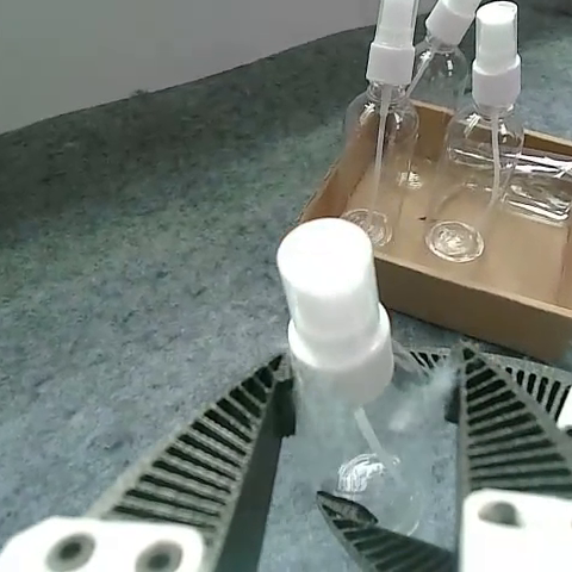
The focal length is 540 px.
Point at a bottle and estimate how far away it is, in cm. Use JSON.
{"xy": [484, 142], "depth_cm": 29.0}
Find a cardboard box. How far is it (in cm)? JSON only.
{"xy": [518, 298], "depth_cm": 27.4}
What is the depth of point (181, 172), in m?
0.39
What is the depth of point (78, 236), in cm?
34.3
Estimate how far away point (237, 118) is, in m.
0.43
